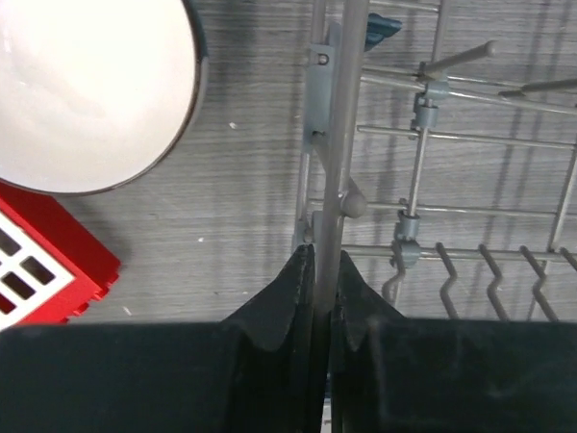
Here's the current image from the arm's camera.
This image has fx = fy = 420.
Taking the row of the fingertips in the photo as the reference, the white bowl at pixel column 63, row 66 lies above it.
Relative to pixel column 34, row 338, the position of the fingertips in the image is higher.
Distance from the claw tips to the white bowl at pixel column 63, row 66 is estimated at 12.3 cm.
